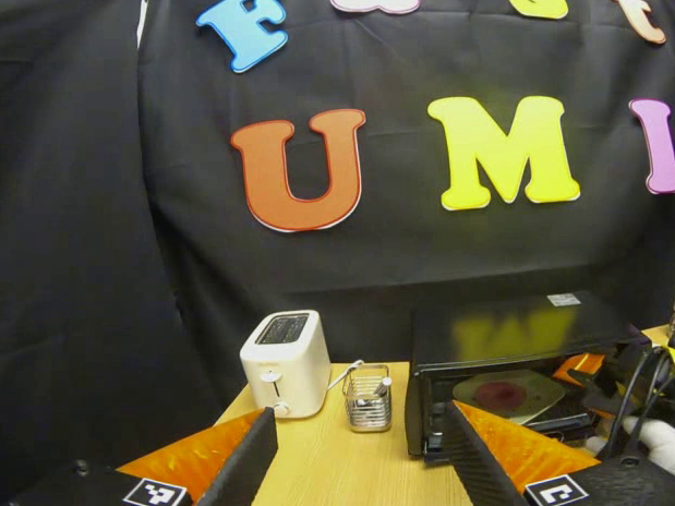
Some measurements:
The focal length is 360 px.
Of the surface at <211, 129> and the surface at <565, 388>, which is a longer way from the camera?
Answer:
the surface at <211, 129>
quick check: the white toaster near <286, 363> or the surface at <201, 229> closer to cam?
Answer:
the white toaster near <286, 363>
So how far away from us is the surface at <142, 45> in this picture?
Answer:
72.0 centimetres
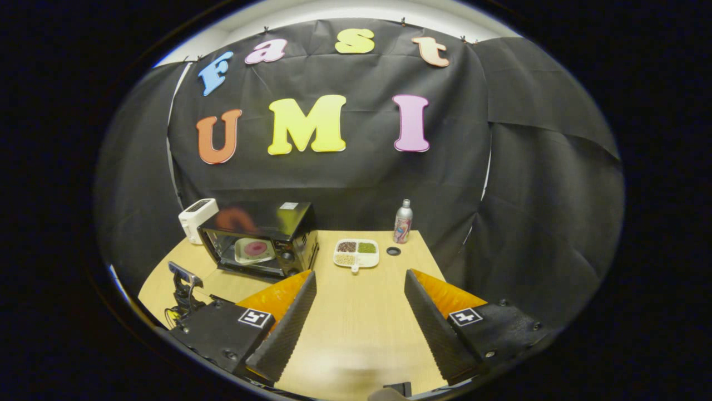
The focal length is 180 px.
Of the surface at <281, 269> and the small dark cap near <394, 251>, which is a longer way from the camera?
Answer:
the small dark cap near <394, 251>
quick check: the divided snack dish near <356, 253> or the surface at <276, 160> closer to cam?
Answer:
the divided snack dish near <356, 253>
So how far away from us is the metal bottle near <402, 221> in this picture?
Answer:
62.8 centimetres
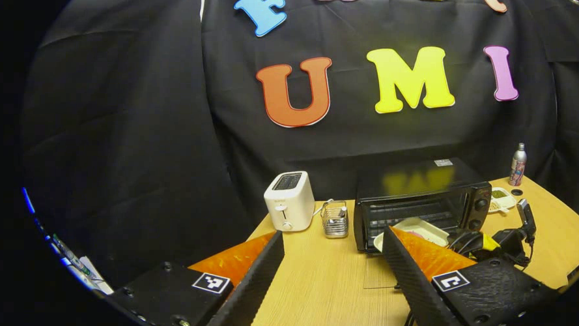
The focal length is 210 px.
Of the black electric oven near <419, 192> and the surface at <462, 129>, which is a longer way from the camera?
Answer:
the surface at <462, 129>
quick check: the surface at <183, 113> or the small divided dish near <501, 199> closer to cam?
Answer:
the small divided dish near <501, 199>
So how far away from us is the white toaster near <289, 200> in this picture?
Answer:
58.5 centimetres
